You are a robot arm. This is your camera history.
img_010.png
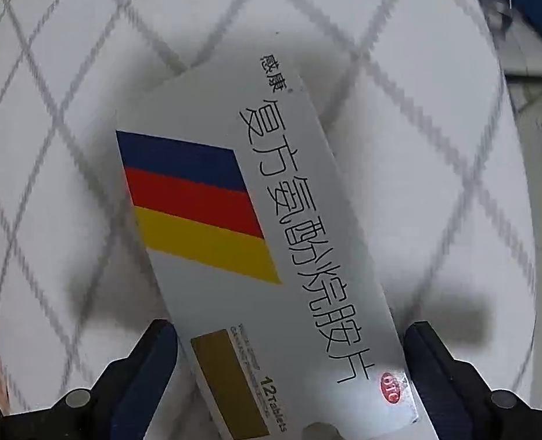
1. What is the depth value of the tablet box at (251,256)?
11.1 cm
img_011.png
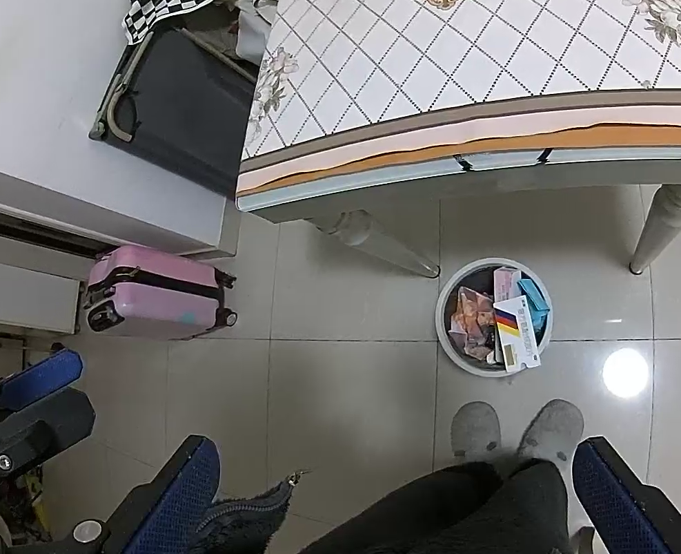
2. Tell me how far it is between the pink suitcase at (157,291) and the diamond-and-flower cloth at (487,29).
113.9 cm
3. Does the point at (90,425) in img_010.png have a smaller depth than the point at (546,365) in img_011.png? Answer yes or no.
yes
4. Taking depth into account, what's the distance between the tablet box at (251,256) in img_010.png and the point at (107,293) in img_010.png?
5.3 cm
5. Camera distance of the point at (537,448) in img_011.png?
86.4 cm
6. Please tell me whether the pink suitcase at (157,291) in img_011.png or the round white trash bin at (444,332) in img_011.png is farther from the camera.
the pink suitcase
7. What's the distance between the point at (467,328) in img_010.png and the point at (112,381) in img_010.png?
10.6 cm
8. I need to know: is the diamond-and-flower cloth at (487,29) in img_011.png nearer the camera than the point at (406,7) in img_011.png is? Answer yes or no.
yes
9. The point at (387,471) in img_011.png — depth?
110.8 cm
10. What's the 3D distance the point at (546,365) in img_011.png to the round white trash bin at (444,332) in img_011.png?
32.9 cm
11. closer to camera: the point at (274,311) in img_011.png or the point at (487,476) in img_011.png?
the point at (487,476) in img_011.png
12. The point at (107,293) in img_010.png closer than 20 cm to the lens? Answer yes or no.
yes
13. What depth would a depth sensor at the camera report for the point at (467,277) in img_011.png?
87.3 cm
